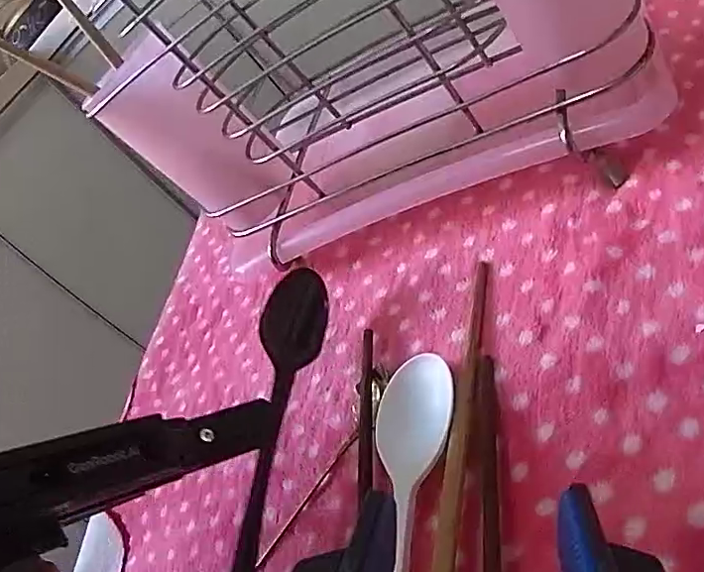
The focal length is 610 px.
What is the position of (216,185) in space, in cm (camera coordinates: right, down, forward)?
(-7.9, -5.8, 34.1)

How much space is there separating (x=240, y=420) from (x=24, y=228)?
93.6 centimetres

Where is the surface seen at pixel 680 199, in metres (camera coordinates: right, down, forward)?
(0.134, -0.039, 0.225)

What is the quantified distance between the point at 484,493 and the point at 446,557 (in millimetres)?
26

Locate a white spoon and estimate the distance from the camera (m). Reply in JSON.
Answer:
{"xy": [410, 448], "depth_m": 0.225}

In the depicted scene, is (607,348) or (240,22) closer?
(607,348)

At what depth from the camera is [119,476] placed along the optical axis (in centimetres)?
17.6

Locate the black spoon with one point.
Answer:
(295, 314)

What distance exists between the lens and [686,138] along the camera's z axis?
244 mm

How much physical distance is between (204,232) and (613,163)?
1.108 ft

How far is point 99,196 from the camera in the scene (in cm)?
116.0

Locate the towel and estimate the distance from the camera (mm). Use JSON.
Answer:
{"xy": [672, 339], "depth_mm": 191}

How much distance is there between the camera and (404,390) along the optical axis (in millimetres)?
246

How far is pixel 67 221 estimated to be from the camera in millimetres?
1074

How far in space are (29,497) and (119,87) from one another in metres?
0.206

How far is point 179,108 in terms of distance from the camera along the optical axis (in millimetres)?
308

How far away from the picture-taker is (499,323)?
0.818 ft

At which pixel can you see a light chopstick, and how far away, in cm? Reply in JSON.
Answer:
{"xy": [449, 557], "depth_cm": 18.9}

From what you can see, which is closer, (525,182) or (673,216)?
(673,216)

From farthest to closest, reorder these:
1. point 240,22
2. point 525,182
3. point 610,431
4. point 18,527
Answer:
point 240,22, point 525,182, point 610,431, point 18,527

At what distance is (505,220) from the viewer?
28.7 cm
